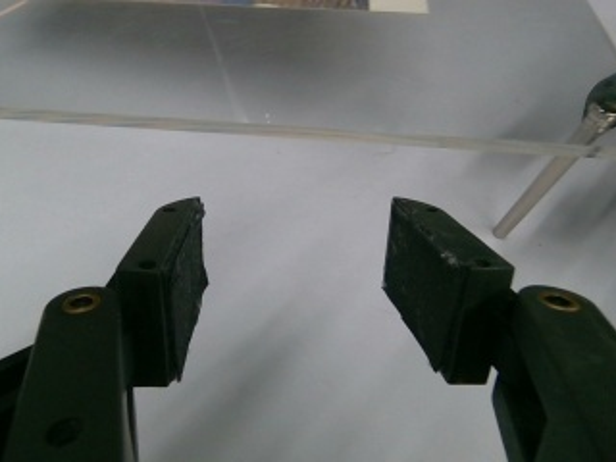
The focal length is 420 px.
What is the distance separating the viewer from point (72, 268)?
0.134 m

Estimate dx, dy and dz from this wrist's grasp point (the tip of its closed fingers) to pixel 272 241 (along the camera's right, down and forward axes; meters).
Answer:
(-0.013, 0.002, 0.047)

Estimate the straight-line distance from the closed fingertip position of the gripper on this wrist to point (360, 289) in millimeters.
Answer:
53

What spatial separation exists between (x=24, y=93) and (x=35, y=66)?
0.018 metres

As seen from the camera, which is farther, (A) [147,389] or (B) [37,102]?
(B) [37,102]

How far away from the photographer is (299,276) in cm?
15.3

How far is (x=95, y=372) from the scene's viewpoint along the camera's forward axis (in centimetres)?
5.1

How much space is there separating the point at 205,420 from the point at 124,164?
102mm

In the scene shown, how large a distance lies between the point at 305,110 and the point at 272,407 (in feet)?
0.428

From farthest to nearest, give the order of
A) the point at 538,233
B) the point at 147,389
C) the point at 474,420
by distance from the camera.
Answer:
1. the point at 538,233
2. the point at 474,420
3. the point at 147,389

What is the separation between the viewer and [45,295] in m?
0.127

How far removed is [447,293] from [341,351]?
0.241ft

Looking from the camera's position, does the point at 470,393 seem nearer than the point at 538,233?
Yes

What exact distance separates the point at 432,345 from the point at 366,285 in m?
0.077

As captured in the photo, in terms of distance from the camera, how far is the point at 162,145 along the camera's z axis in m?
0.171

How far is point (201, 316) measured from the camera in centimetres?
13.6

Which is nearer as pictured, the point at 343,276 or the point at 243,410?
the point at 243,410

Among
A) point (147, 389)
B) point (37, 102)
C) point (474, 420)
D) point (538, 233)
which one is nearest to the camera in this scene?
point (147, 389)

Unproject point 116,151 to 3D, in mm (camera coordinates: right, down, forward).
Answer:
(-78, -33, 164)

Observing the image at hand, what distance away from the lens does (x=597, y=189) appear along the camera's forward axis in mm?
222

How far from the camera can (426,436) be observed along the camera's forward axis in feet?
0.440

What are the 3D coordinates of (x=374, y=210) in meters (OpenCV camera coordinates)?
(0.027, -0.009, 0.179)

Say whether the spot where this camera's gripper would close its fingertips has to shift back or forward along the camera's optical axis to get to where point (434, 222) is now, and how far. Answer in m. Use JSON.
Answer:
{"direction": "back", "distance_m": 0.025}

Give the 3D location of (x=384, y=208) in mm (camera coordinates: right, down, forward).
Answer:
(32, -9, 181)

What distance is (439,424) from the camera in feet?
0.450

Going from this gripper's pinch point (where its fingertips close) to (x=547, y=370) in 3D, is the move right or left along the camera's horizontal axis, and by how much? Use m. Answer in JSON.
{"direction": "right", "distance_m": 0.033}

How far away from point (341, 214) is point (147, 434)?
0.346 feet
